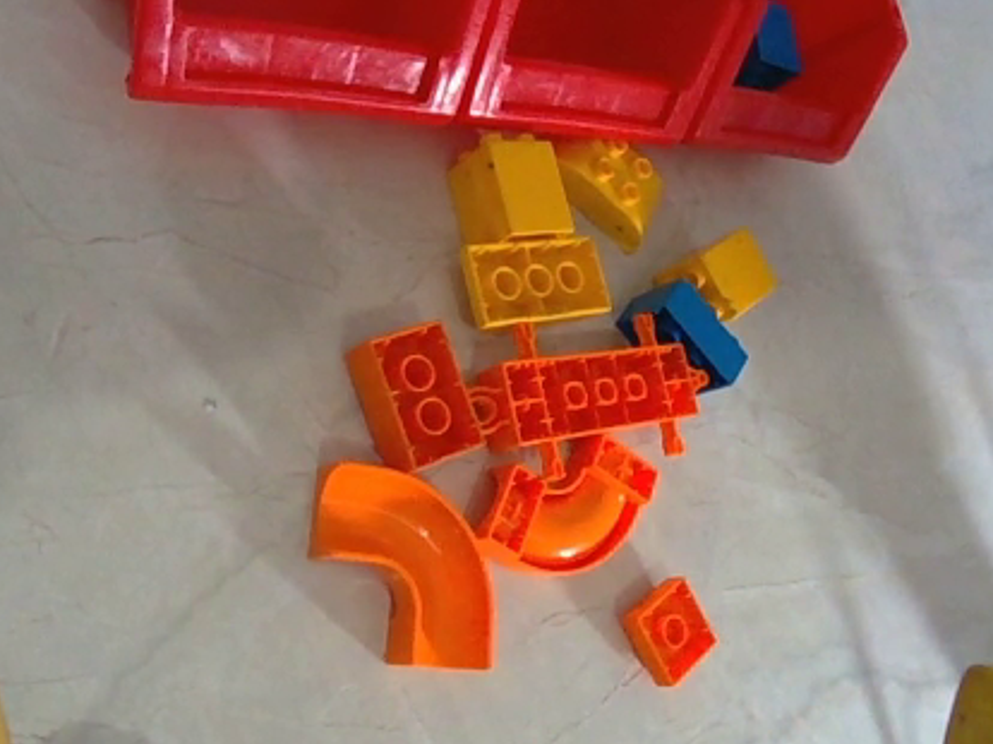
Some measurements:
**Panning a tight window horizontally from the blue brick @ column 684, row 318 toward the curved orange arch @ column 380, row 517: is that a pan to the right or left? Format: JSON**
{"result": "left"}

**If the right half of the photo were blacked out, could you still see the blue brick @ column 684, row 318? Format: JSON**
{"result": "no"}

